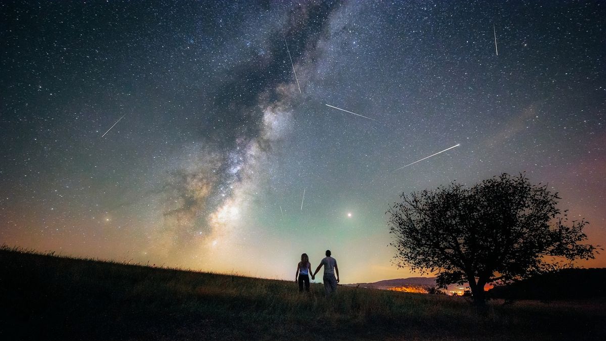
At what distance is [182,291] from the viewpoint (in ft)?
36.2

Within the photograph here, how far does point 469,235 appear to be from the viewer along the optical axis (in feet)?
51.3

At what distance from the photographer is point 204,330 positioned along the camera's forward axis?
305 inches

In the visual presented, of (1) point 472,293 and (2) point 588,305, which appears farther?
(2) point 588,305

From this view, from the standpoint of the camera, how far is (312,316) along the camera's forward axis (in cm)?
964

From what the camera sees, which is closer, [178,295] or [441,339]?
[441,339]

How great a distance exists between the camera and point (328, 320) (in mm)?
9316

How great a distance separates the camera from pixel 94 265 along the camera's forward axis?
15.2 metres

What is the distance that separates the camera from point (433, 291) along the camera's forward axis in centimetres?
2890

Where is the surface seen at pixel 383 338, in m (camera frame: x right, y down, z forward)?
(2.54, 5.28, 8.53)

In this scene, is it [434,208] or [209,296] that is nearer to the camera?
[209,296]

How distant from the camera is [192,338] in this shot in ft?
23.7

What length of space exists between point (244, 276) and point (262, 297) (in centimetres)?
1317

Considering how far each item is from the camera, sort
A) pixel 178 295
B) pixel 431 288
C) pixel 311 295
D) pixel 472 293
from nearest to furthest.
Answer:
pixel 178 295
pixel 311 295
pixel 472 293
pixel 431 288

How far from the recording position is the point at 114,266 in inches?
654

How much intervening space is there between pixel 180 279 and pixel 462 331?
534 inches

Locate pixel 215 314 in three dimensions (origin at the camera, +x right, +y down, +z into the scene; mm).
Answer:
(-2849, 4713, 8875)

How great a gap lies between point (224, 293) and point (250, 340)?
4735 mm

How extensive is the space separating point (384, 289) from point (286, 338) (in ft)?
81.9

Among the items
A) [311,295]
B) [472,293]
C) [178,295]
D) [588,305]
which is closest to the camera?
[178,295]

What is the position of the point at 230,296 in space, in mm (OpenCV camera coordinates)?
(-3015, 5240, 11297)

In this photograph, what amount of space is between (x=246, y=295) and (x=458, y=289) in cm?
2925

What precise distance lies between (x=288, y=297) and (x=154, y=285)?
18.4ft
